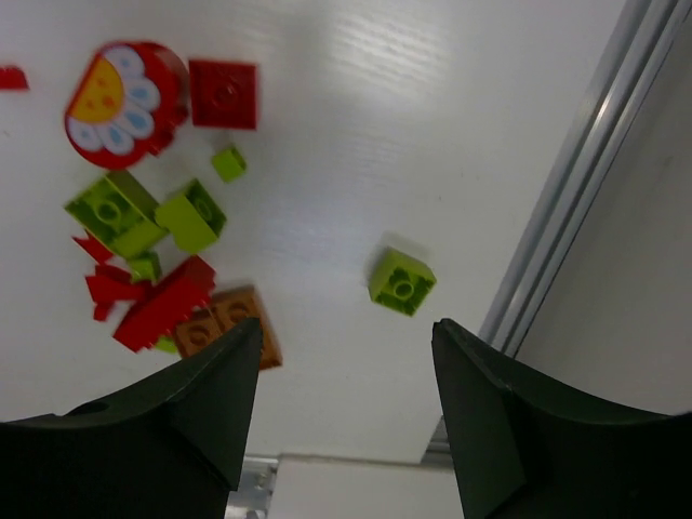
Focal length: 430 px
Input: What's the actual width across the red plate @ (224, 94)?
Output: Probably around 3.2 cm.
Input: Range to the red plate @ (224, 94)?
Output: 21.0 cm, roughly.
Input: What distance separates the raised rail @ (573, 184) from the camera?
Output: It's roughly 28.1 cm from the lens.
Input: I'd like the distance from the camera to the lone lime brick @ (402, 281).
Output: Roughly 27.0 cm.
